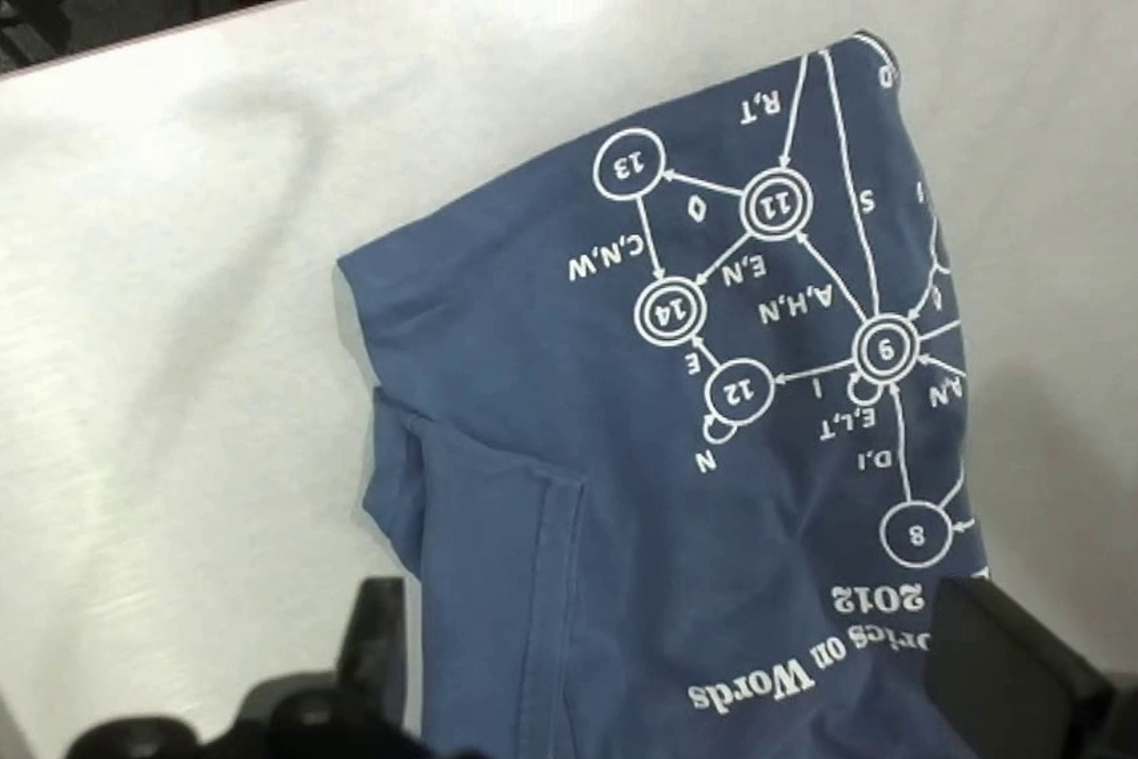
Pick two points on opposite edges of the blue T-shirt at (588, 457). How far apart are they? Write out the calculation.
Real size: about 23.8 cm
Edge pixels: (371, 481), (963, 418)
Size in the image = sqrt((963 - 371)^2 + (481 - 418)^2) = 595 px
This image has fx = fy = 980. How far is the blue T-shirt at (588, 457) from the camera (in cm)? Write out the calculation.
Distance from the camera = focal length * real size / size in the image = 980 * 23.8 / 595 = 39.2 cm
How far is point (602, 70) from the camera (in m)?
0.40
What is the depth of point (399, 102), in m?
0.39
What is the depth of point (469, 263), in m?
0.39
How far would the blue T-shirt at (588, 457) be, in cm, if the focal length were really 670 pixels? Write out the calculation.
Distance from the camera = focal length * real size / size in the image = 670 * 23.8 / 595 = 26.8 cm
